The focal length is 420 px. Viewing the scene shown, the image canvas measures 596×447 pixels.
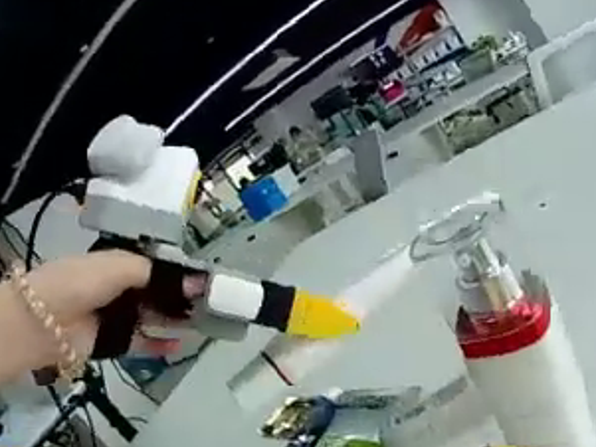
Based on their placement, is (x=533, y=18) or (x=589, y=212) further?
(x=533, y=18)

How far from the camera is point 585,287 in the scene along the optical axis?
293 millimetres

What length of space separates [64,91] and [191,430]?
3.427m

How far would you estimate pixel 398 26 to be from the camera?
5287 mm

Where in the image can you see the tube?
(373, 287)

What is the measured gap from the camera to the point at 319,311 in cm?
21.7

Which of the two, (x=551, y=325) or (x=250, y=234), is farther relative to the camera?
(x=250, y=234)

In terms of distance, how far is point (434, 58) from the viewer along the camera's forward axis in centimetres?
529.7

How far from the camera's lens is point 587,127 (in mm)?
614

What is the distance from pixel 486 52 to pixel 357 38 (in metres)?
2.095

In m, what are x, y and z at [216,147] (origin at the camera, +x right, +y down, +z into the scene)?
(-1.143, -1.105, 5.825)

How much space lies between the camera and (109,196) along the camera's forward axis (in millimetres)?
219

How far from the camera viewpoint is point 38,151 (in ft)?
12.051

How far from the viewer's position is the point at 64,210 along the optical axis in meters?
4.525

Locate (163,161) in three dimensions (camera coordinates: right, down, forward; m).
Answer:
(-0.080, -0.039, 0.241)

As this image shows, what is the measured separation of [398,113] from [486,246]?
513.9cm

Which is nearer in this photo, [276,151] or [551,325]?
[551,325]

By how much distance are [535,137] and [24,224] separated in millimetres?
4939
